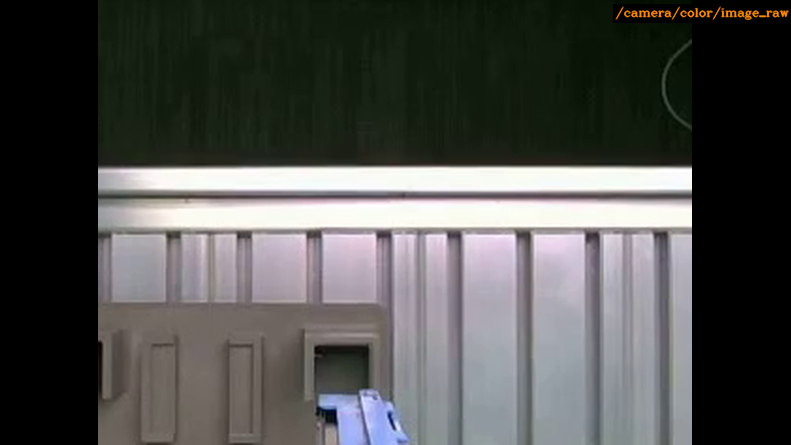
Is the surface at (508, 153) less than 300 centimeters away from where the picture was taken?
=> yes
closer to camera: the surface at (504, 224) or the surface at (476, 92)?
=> surface at (504, 224)
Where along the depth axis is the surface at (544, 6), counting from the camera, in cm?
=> 130
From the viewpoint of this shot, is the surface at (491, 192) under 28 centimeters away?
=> no
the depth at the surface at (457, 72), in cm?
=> 128
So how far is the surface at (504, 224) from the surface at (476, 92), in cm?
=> 88
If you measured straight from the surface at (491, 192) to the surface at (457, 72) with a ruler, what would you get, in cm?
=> 88
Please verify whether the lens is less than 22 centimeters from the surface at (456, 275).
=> no
